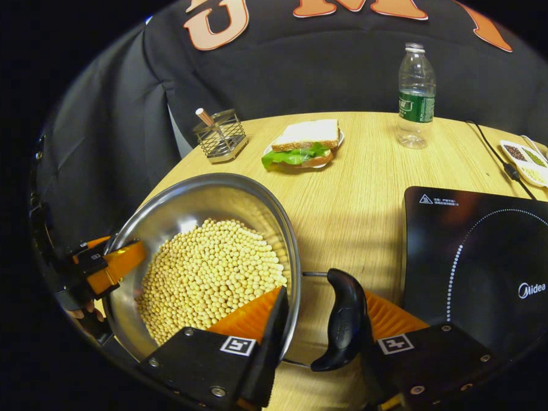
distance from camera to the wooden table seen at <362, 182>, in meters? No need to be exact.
Roughly 0.26 metres.
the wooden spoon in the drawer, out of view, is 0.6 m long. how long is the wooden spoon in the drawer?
the wooden spoon is 0.6 m long.
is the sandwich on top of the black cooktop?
no, it's on the table
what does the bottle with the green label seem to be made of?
clear plastic
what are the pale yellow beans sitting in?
the beans are in the round silver metal pot.
